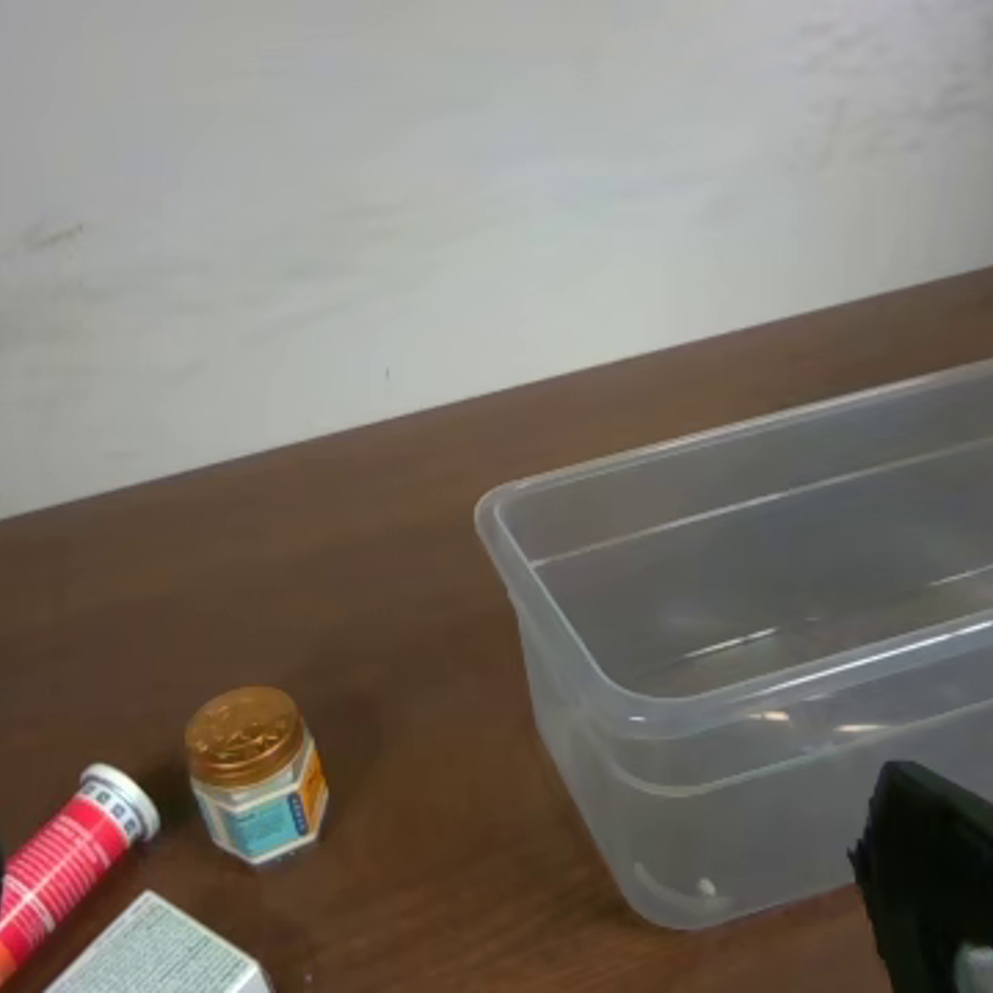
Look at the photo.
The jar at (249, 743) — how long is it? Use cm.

Approximately 6 centimeters.

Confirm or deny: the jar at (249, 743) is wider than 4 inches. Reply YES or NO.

NO.

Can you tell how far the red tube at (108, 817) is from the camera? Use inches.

Approximately 12 inches.

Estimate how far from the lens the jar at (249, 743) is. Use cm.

Approximately 30 centimeters.

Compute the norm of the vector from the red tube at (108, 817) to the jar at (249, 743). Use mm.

Approximately 61 millimeters.

